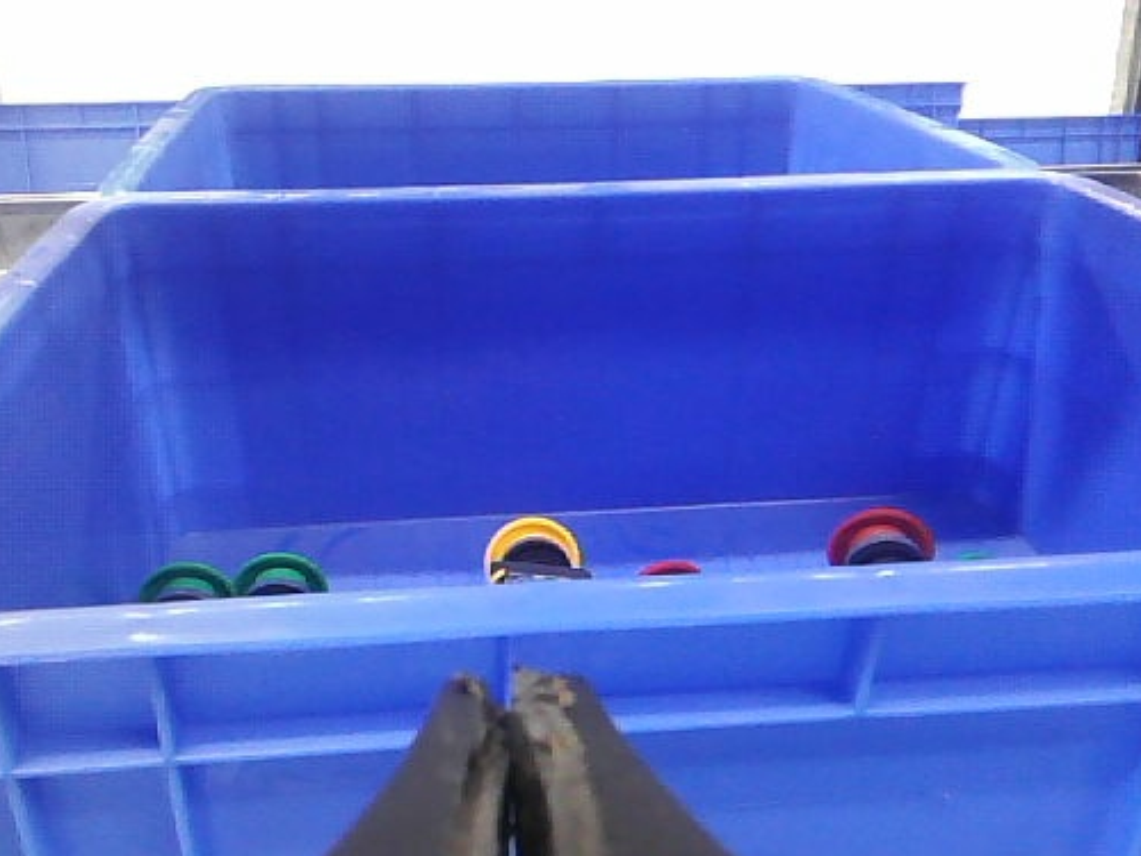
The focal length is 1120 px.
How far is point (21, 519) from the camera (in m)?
0.334
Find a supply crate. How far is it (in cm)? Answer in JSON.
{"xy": [233, 138], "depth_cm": 76.5}
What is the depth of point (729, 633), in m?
0.210
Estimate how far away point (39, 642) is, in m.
0.194
